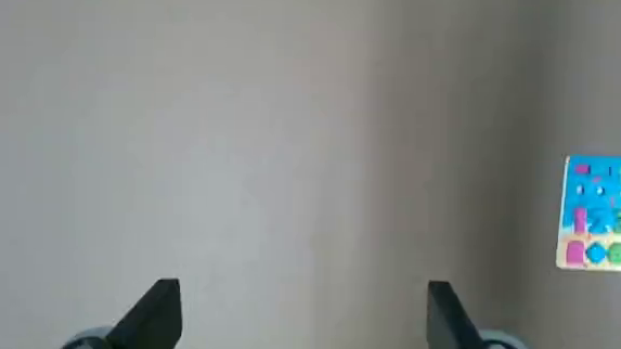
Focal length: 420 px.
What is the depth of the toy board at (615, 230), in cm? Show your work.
Physical size ≈ 17.5 cm
Endpoints: (614, 270), (619, 157)
Size in pixels = √((619 − 614)² + (270 − 157)²) = 113 px
Depth = focal length × physical size / size in pixels = 420 × 17.5 / 113 = 65.0 cm
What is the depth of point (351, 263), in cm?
64.4
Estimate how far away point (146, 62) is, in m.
0.619
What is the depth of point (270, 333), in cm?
65.4
